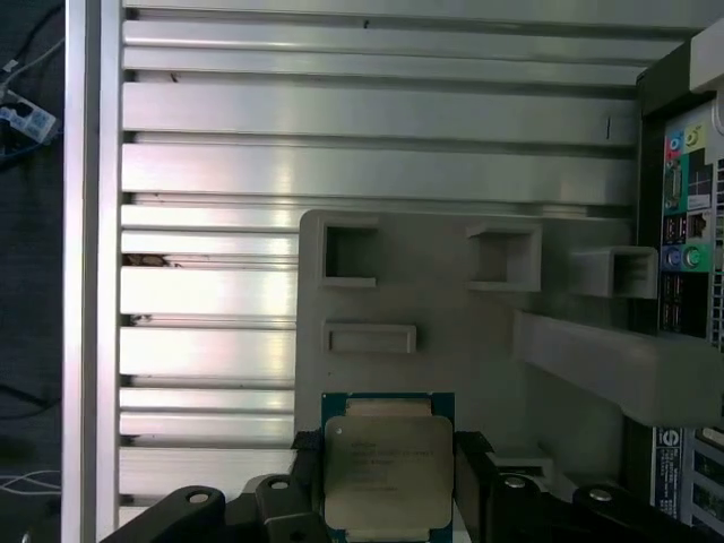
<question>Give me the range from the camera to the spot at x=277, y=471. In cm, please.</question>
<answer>28.7 cm</answer>
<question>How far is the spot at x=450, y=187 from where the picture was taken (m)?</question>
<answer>0.292 m</answer>
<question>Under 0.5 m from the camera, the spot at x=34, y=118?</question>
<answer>No</answer>
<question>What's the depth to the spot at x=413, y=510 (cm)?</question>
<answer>14.2 cm</answer>
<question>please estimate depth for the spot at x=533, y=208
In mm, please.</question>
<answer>295 mm</answer>
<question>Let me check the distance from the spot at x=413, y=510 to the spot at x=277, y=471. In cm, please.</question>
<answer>16.9 cm</answer>
